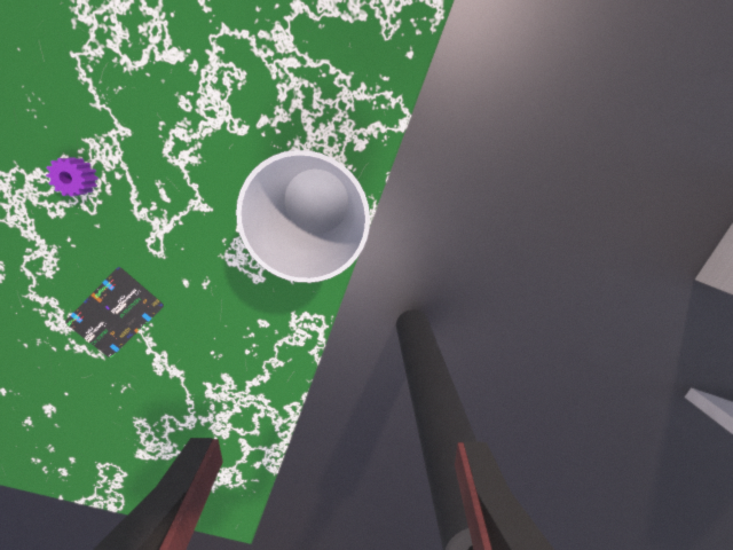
| camera depth of the cup at [302, 215] (cm) | 34 |
| the gear at [71, 177] camera distance (cm) | 33 |
| point [649, 371] z-depth (cm) | 111 |
| closer to viewer the card at [113, 312] vs point [657, 508] | card at [113, 312] |
| dist the gear at [71, 177] to the cup at [302, 215] (cm) | 20 |
| viewer distance to point [188, 102] (cm) | 31 |
| point [515, 385] camera depth (cm) | 112 |
